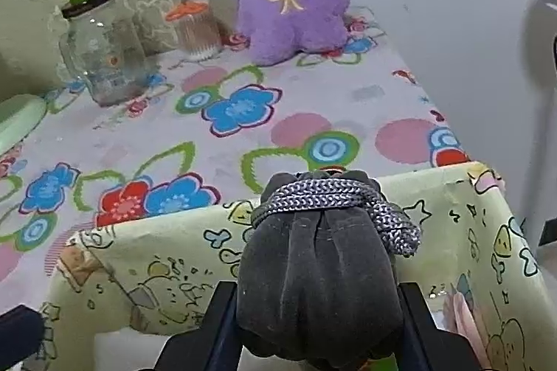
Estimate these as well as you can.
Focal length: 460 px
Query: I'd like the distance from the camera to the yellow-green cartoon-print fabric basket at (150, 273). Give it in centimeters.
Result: 20 cm
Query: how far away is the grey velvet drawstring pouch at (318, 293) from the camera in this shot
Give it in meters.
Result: 0.11 m
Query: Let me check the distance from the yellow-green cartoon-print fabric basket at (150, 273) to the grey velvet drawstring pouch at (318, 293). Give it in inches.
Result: 5 in
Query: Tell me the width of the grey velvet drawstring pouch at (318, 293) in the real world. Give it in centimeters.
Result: 4 cm
